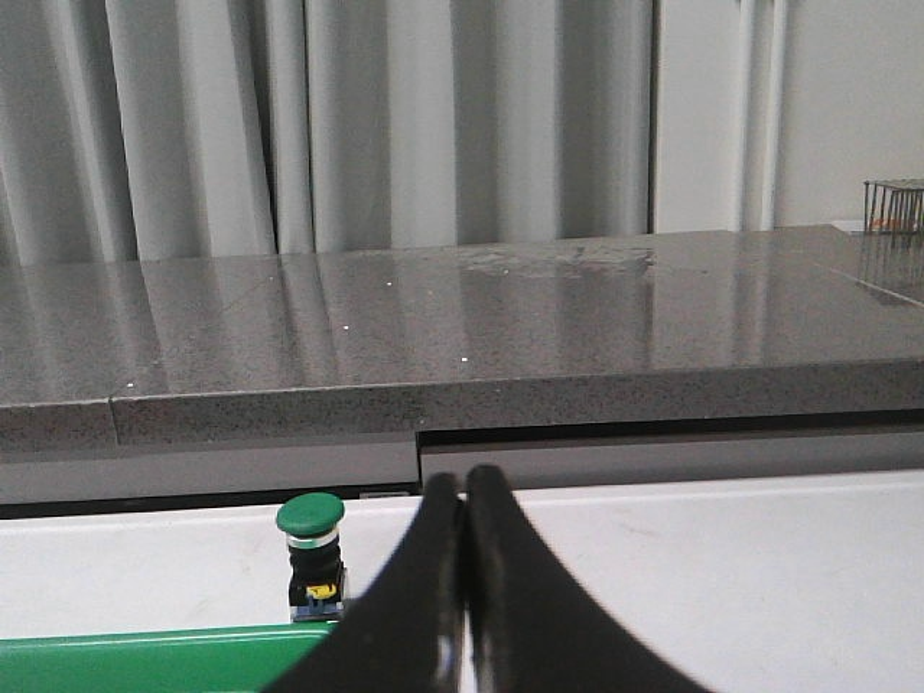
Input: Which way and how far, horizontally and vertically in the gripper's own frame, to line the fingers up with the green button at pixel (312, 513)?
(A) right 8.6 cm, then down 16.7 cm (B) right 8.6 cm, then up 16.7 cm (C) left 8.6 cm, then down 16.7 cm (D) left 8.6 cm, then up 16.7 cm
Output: (C) left 8.6 cm, then down 16.7 cm
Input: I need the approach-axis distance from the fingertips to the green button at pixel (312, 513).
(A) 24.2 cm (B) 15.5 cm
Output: (A) 24.2 cm
